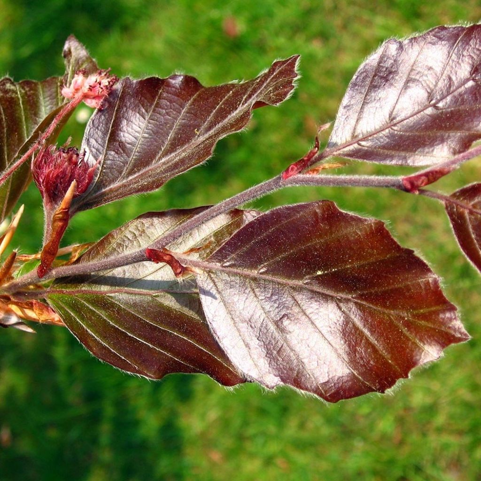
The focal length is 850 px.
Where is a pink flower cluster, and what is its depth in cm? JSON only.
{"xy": [60, 173], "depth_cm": 17.7}
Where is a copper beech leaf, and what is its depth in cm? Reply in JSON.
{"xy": [323, 302], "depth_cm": 17.4}
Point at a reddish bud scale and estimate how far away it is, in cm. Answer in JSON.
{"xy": [57, 231], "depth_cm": 17.5}
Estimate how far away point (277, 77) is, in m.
0.182
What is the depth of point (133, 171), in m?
0.193
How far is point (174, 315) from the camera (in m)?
0.185
